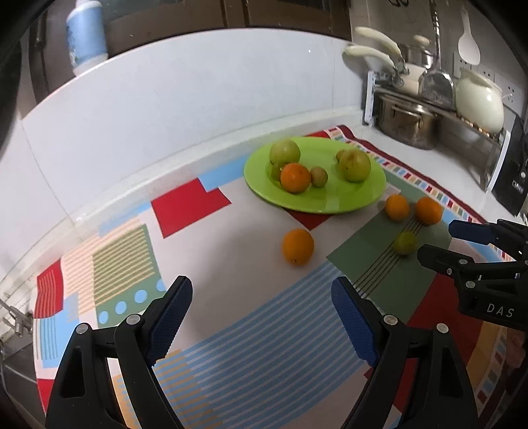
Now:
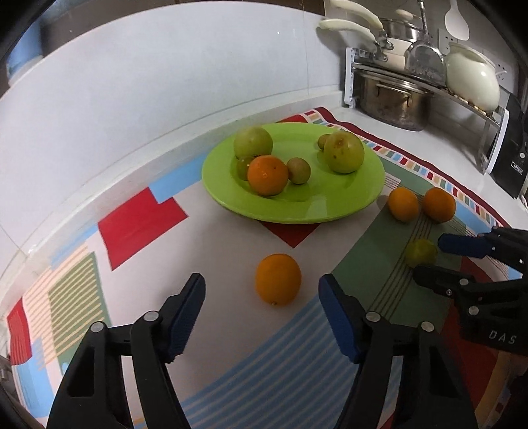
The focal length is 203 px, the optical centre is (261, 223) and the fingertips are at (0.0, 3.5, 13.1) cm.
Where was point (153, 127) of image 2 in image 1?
[204, 130]
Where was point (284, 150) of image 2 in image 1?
[310, 159]
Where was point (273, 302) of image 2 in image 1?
[293, 260]
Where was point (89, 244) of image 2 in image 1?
[141, 217]
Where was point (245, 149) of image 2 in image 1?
[278, 157]
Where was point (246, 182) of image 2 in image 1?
[278, 182]
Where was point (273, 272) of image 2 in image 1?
[296, 241]
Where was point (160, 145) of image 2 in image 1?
[210, 146]
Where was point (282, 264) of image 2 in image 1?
[302, 236]
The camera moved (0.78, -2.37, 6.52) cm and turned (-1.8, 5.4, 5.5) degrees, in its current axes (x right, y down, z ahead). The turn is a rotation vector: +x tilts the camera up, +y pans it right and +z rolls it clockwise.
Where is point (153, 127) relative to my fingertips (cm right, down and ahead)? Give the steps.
Same point in image 1: (204, 130)
Lens distortion: too large to triangulate
Estimated depth ≈ 21.4 cm
Right of the camera ≈ -14.0 cm
Down from the camera ≈ -12.4 cm
From the fingertips = (right, down, depth) - fingertips = (-14.0, -12.4, 21.4) - (0.0, 3.5, 13.1) = (-14.0, -15.9, 8.3) cm
Between the fingers? no
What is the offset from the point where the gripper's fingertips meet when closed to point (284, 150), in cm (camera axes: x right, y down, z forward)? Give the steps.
Same point in image 1: (310, 159)
Lens distortion: small
Without the rotation = (310, 159) rotated by (1.8, -5.4, -5.5) degrees = (284, 150)
Parallax in x = 284 - 284 = 0 px, too small to triangulate
Estimated depth ≈ 26.6 cm
Right of the camera ≈ 3.2 cm
Down from the camera ≈ -10.1 cm
From the fingertips = (right, down, depth) - fingertips = (3.2, -10.1, 26.6) - (0.0, 3.5, 13.1) = (3.2, -13.6, 13.5) cm
Between the fingers? no
